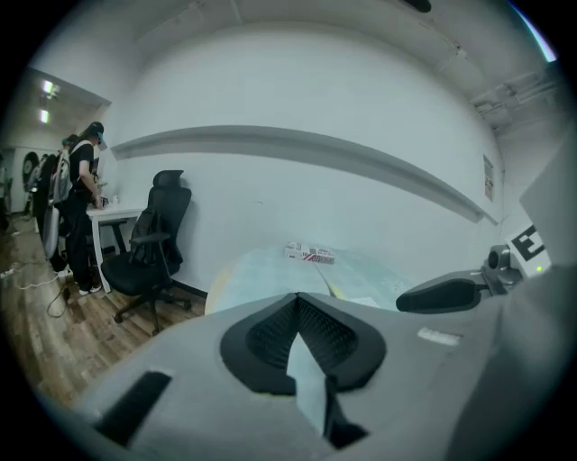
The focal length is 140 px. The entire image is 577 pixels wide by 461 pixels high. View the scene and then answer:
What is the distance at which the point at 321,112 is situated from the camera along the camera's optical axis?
698mm

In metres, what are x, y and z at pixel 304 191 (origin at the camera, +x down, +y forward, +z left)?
(-0.271, 0.934, -0.098)

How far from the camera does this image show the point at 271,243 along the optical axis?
1003 mm

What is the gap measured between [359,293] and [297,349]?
31.9cm

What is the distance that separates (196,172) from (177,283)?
114.8 cm

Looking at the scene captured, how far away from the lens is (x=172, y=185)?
2.787ft

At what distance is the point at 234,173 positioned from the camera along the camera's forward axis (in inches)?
36.69

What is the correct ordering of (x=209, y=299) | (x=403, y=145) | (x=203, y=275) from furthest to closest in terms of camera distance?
(x=203, y=275) > (x=403, y=145) > (x=209, y=299)

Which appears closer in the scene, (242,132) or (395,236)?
(242,132)

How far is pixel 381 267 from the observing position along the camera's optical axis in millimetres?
698

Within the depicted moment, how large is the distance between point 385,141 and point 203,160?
4.451 ft

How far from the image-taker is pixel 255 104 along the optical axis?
70.3 centimetres

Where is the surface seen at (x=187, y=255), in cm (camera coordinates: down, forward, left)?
(23.4, 105.6, 93.1)

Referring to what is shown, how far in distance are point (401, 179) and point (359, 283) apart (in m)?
0.959

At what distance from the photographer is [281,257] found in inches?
25.30

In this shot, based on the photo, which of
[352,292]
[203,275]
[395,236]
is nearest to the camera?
[352,292]

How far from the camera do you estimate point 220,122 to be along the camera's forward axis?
730mm

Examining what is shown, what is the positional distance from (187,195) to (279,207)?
703 mm

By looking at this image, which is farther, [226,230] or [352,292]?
[226,230]

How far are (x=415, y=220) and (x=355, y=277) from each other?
92.0cm

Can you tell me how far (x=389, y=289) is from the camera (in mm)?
459

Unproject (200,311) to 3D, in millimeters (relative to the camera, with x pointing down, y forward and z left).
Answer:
(778, 1041, 854)
